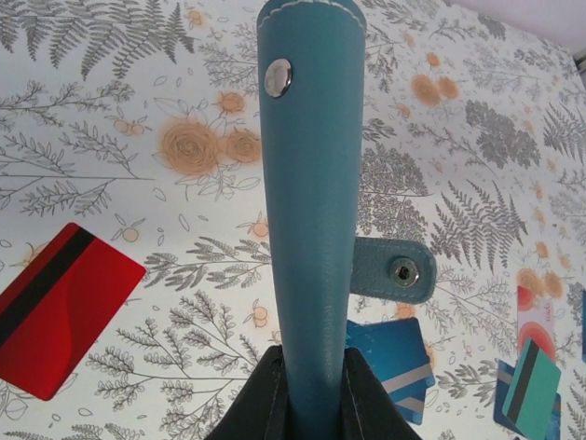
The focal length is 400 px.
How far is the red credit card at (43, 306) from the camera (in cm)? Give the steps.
True size ≈ 5.4 cm
Edge pixels: (11, 282), (92, 343)
Apparent size = sqrt((92 - 11)^2 + (343 - 282)^2) = 101 px
Depth = focal length * true size / apparent size = 400 * 5.4 / 101 = 21.4 cm
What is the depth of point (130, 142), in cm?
27.4
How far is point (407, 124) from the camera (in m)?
0.41
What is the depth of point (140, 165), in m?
0.27
